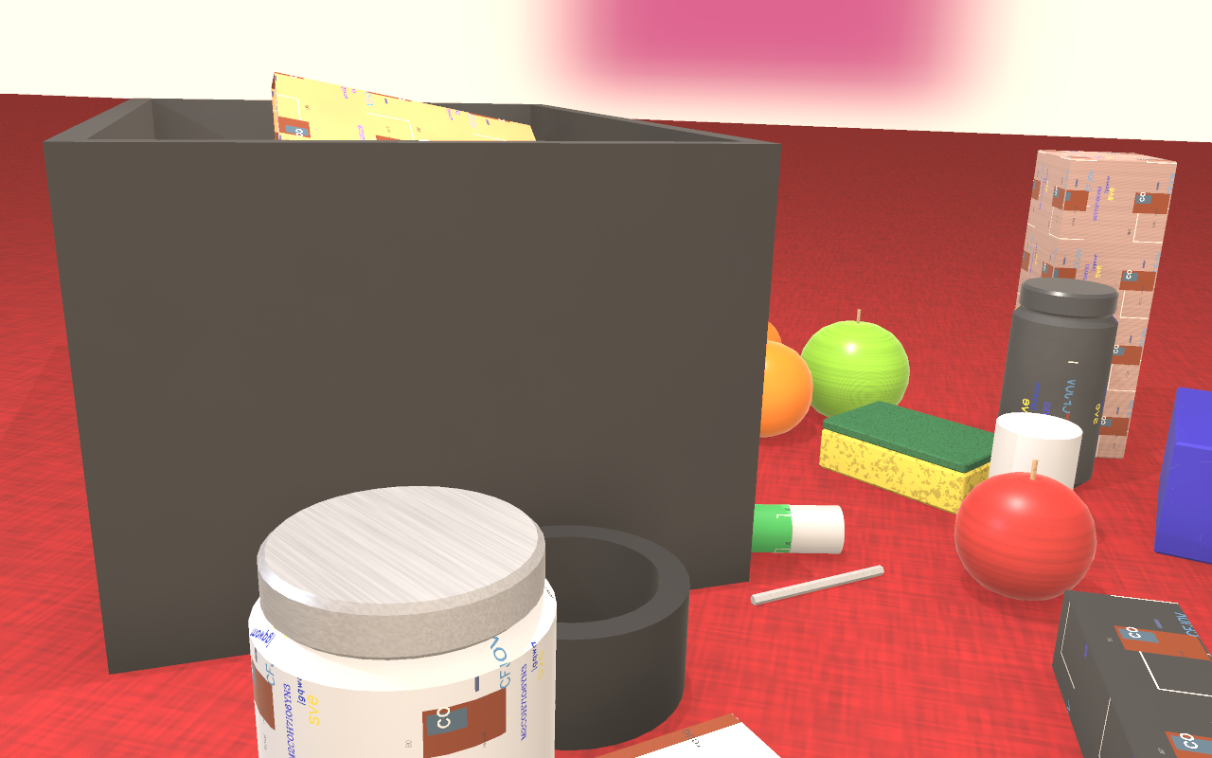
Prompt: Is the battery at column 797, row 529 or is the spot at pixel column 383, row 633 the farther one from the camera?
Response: battery at column 797, row 529

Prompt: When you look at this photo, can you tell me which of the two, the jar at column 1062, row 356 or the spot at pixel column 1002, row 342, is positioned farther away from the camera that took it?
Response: spot at pixel column 1002, row 342

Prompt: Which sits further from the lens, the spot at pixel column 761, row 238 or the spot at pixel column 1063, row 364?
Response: spot at pixel column 1063, row 364

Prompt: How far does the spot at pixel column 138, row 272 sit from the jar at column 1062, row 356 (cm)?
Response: 52

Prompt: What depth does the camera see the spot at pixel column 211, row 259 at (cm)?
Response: 41

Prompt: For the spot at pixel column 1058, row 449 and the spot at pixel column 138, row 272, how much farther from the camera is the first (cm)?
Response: 16

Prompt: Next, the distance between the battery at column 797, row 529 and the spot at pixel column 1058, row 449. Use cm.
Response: 15

